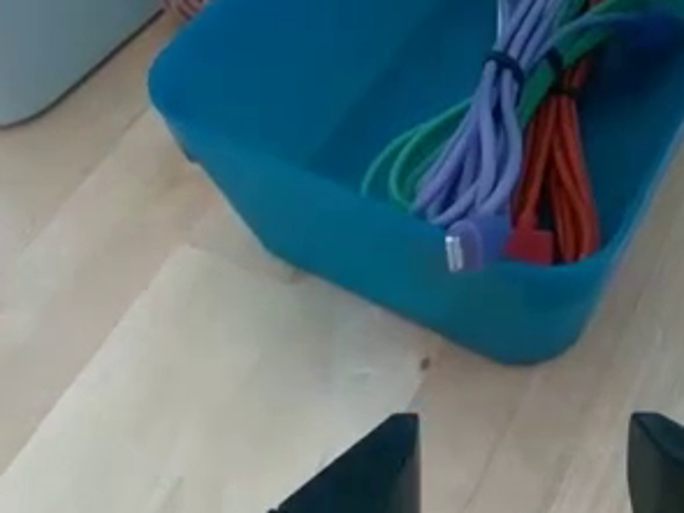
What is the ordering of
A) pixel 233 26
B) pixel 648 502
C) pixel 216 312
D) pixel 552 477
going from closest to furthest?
pixel 648 502 → pixel 552 477 → pixel 233 26 → pixel 216 312

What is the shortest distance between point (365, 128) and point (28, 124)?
125mm

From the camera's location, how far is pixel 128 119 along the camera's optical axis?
289 millimetres

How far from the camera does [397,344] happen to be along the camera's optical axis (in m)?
0.220

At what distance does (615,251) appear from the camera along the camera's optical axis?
0.159 metres

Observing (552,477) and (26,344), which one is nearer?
(552,477)

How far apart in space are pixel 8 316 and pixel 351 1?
0.483 ft

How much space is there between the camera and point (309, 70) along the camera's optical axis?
246 millimetres

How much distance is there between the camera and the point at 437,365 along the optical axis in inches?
8.41

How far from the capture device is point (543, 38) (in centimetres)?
21.2

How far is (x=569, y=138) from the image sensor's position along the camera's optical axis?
8.37 inches

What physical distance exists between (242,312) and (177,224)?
0.043 metres

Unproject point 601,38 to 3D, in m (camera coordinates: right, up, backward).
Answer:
(0.084, 0.070, -0.237)

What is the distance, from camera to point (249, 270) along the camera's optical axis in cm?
24.3

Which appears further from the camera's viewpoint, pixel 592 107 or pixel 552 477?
pixel 592 107

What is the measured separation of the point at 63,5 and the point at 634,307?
0.700 feet

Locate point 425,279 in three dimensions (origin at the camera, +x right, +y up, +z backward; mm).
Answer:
(21, -6, -182)
